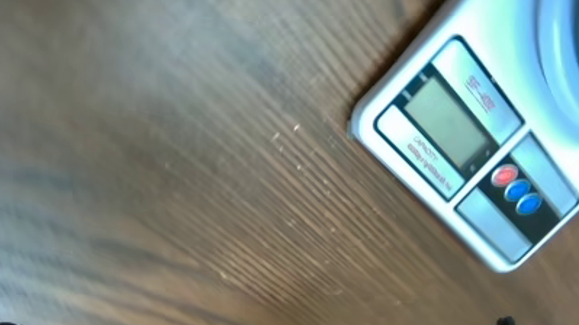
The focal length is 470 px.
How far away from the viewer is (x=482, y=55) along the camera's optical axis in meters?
0.22

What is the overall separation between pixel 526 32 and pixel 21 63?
21.7 centimetres

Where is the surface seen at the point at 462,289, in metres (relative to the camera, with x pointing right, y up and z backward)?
(0.107, -0.079, -0.296)

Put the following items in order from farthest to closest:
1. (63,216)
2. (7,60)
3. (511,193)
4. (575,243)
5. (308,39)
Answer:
(575,243) > (511,193) > (308,39) > (63,216) > (7,60)

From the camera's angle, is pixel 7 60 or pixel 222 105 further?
pixel 222 105

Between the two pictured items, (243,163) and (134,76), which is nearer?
(134,76)

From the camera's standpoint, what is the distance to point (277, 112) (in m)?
0.22

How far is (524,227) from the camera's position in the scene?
27.5 cm

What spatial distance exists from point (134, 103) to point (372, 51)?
11.1cm

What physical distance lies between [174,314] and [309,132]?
10.9 centimetres

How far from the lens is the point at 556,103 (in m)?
0.25

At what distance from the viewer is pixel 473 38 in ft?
0.72

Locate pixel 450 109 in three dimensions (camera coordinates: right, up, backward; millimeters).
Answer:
(75, 25, -228)

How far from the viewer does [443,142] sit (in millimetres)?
234

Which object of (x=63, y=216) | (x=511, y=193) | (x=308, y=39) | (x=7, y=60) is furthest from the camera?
(x=511, y=193)

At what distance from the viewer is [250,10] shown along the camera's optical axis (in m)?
0.20

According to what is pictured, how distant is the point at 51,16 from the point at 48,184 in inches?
2.57

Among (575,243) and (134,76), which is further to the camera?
(575,243)

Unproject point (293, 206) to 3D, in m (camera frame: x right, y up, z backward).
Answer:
(0.002, -0.022, -0.233)

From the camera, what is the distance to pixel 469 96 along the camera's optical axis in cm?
22.9

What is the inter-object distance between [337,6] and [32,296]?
0.604ft

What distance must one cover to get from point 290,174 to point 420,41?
0.08 metres

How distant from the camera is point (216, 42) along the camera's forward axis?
19.7 cm
